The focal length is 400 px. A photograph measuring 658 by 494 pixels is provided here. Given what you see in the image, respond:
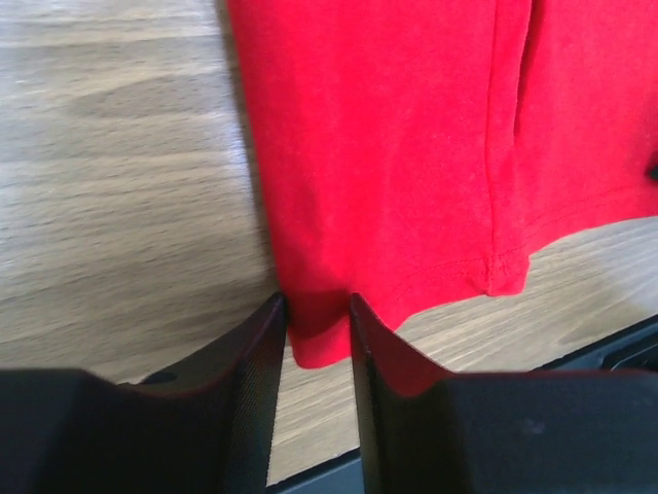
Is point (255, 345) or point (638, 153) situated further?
point (638, 153)

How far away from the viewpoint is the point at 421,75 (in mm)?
132

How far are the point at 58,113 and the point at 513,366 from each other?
26.5 centimetres

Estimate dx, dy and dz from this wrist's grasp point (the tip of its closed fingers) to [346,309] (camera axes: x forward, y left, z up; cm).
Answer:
(0.3, -1.2, -0.3)

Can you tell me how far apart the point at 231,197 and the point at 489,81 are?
10.2 cm

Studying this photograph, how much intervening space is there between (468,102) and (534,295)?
13.5 cm

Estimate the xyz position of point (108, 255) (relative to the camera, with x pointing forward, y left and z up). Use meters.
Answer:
(0.118, 0.066, -0.001)

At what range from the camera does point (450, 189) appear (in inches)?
6.25

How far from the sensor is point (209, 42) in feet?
0.350

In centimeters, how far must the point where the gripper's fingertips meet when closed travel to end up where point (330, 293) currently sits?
0.8

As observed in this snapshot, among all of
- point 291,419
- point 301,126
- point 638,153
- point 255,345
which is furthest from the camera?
point 638,153

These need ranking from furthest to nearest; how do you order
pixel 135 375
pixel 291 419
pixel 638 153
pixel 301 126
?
pixel 638 153 > pixel 291 419 > pixel 135 375 > pixel 301 126

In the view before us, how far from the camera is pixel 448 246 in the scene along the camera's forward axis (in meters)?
0.171

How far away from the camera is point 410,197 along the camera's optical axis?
152mm

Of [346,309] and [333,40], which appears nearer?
[333,40]

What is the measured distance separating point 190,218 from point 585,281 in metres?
0.241

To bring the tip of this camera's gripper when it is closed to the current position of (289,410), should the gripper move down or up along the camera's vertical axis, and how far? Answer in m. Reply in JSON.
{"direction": "down", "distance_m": 0.052}

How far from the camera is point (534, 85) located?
0.510ft

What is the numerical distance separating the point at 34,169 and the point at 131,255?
3.3 cm

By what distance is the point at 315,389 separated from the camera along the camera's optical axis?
0.182 meters

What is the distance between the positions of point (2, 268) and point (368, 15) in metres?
0.123

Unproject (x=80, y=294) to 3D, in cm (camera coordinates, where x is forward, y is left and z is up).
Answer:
(11.9, 7.5, -1.3)

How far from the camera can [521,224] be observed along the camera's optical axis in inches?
7.16

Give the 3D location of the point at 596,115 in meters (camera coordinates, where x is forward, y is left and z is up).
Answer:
(0.183, -0.122, 0.062)

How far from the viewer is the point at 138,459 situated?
0.144ft

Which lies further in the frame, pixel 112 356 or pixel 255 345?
pixel 112 356

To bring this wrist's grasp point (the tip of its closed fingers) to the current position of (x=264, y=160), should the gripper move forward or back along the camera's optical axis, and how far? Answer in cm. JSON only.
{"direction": "back", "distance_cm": 2.8}
